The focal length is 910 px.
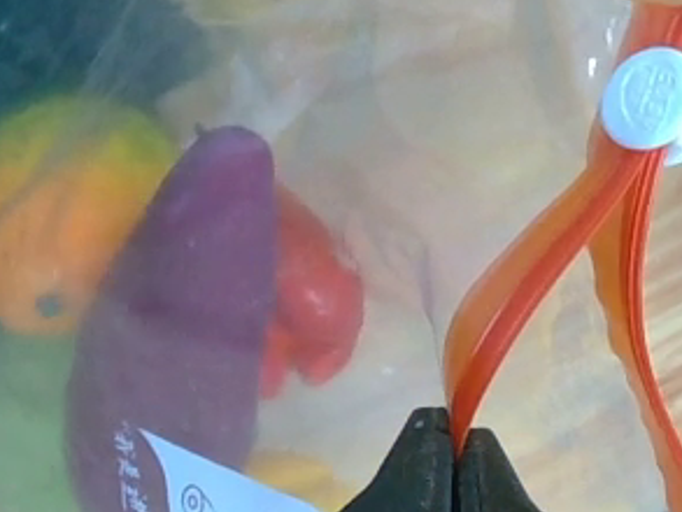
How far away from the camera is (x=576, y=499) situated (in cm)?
43.8

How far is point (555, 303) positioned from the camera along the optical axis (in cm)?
42.6

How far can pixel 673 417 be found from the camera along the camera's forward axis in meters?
0.45

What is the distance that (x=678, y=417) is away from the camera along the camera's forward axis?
0.45 meters

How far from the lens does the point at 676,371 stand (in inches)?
17.75
